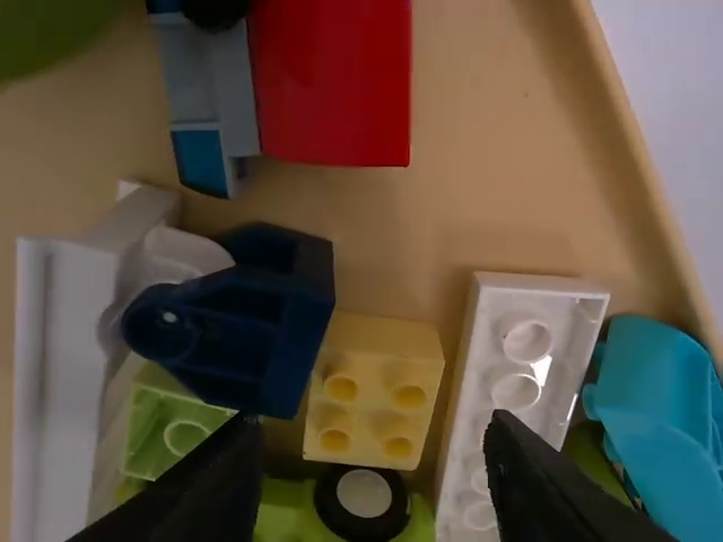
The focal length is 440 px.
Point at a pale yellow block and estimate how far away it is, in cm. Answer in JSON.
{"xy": [373, 390], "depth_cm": 11.1}
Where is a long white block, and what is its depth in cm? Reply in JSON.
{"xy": [514, 390], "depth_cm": 12.3}
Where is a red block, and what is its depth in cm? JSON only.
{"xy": [333, 85], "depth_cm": 7.7}
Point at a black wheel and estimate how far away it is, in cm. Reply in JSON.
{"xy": [362, 501], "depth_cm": 13.1}
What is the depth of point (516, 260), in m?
0.12
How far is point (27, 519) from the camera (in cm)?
9.7
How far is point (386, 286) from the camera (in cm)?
12.1
